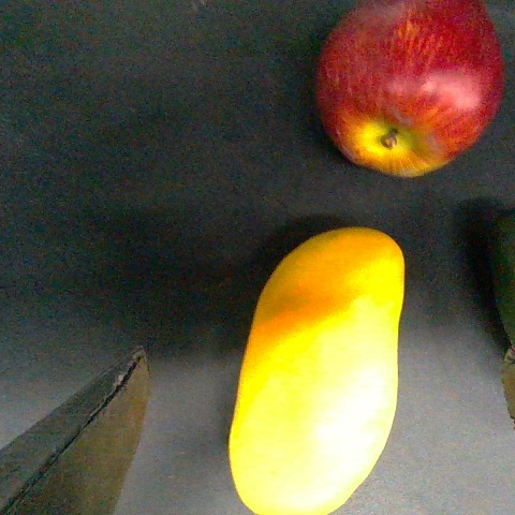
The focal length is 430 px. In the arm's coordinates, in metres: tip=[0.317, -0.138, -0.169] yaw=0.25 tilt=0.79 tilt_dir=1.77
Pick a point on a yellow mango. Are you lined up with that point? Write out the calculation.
Yellow mango: pixel (320, 370)
Going straight down, the gripper lands at: (299, 363)
Offset right in the picture ~ 0.008 m
Offset up in the picture ~ -0.002 m
Picture right, in the arm's axes = (cos(yaw), sin(yaw)) = (cos(0.25), sin(0.25)) = (0.969, 0.247)
Picture up, in the arm's axes = (-sin(yaw), cos(yaw)) = (-0.247, 0.969)
Move = offset right * picture right + offset up * picture up = 0.008 * (0.969, 0.247) + (-0.002) * (-0.247, 0.969) = (0.008, 0.000) m
Goal = tip + move = (0.317, -0.138) + (0.008, 0.000) = (0.325, -0.138) m
Distance to move = sqrt(0.008**2 + 0.000**2) = 0.008 m
Lined up (within 0.02 m)? 0.008 < 0.02, so yes
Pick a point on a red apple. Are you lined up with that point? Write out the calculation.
Red apple: pixel (411, 81)
Going straight down, the gripper lands at: (299, 363)
Offset right in the picture ~ 0.035 m
Offset up in the picture ~ 0.093 m
Picture right, in the arm's axes = (cos(yaw), sin(yaw)) = (cos(0.25), sin(0.25)) = (0.969, 0.247)
Picture up, in the arm's axes = (-sin(yaw), cos(yaw)) = (-0.247, 0.969)
Move = offset right * picture right + offset up * picture up = 0.035 * (0.969, 0.247) + 0.093 * (-0.247, 0.969) = (0.011, 0.099) m
Goal = tip + move = (0.317, -0.138) + (0.011, 0.099) = (0.328, -0.039) m
Distance to move = sqrt(0.011**2 + 0.099**2) = 0.100 m
Lined up (within 0.02 m)? 0.100 >= 0.02, so no
